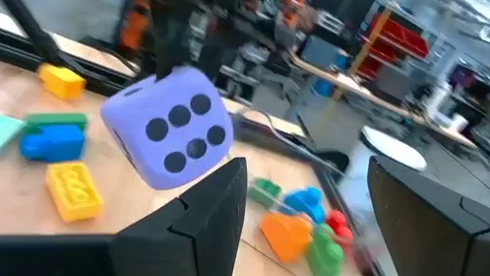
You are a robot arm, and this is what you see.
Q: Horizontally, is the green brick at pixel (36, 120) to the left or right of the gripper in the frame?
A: left
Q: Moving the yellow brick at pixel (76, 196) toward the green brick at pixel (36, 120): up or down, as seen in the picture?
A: up
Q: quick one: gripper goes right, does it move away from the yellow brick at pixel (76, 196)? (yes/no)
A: yes
